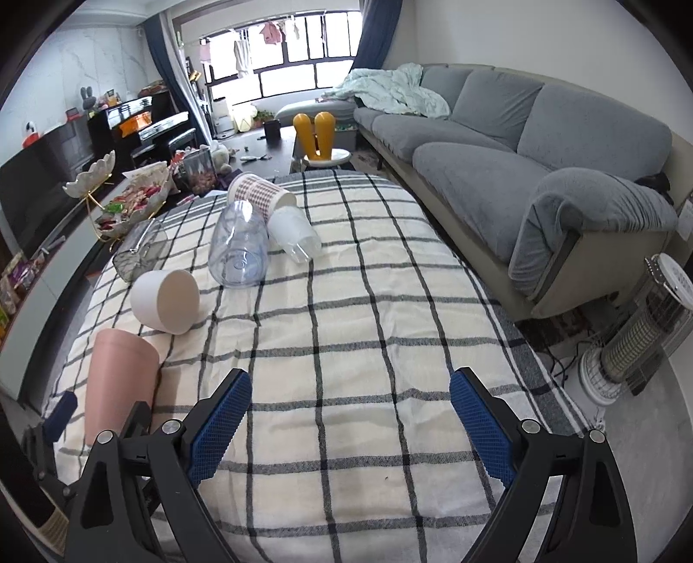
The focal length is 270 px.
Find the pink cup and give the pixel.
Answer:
(119, 381)

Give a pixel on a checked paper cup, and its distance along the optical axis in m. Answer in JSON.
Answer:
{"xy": [260, 193], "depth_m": 0.340}

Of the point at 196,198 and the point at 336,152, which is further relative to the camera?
the point at 336,152

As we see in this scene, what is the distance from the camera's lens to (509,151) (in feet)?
3.396

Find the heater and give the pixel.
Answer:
(641,334)

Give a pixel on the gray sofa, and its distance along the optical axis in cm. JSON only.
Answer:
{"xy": [542, 143], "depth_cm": 81.9}

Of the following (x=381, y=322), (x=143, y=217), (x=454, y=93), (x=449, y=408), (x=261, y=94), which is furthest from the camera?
(x=261, y=94)

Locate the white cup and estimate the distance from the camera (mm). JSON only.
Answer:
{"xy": [167, 301], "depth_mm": 218}

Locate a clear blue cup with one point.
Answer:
(238, 249)

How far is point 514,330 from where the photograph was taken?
9.04 inches

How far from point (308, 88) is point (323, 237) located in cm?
477.2

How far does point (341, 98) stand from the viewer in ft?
6.696

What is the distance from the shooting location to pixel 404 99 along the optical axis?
154.4cm

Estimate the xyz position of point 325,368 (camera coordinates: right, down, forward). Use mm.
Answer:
(-20, 59, 218)

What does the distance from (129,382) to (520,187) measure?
92.2cm

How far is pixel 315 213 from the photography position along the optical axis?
15.28 inches

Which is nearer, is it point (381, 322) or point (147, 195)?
point (381, 322)

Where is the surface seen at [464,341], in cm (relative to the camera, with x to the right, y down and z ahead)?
(10.4, 3.9, 22.6)

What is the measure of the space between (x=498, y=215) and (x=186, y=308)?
2.193ft

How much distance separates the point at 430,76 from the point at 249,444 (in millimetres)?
2682

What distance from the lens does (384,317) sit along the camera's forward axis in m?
0.251

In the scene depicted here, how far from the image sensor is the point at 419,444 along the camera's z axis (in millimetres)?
169

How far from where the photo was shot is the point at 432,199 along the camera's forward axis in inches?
37.83
